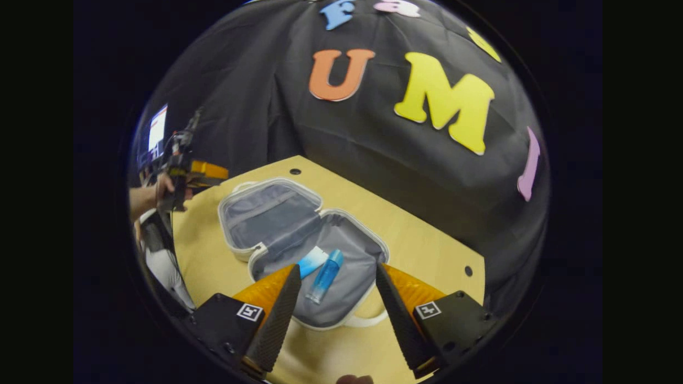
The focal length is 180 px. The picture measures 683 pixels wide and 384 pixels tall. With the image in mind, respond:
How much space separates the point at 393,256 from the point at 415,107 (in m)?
0.550

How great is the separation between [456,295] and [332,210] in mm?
402

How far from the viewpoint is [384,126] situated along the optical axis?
0.588m

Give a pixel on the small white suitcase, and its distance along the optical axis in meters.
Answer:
(365, 253), 0.401 meters

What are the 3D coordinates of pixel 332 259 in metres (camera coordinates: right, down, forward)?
(-0.019, 0.157, 0.336)

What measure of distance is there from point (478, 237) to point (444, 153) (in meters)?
0.390

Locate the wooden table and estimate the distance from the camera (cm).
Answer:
(426, 242), 50.2 cm

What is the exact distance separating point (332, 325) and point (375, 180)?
0.608m

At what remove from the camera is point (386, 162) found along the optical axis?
64.5cm

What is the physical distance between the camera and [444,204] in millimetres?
555

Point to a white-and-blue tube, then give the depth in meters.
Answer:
(312, 262), 0.350 meters

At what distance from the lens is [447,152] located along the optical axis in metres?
0.483

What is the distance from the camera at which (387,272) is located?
4.84 inches

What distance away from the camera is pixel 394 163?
0.621m

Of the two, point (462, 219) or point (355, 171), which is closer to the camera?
point (462, 219)

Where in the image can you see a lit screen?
(157, 128)

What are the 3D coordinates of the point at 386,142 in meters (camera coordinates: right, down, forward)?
(0.169, -0.208, 0.613)

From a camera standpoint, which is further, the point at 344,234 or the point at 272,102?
the point at 272,102

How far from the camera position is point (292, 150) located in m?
0.990

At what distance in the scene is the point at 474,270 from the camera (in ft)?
1.311

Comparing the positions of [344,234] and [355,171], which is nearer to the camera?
[344,234]
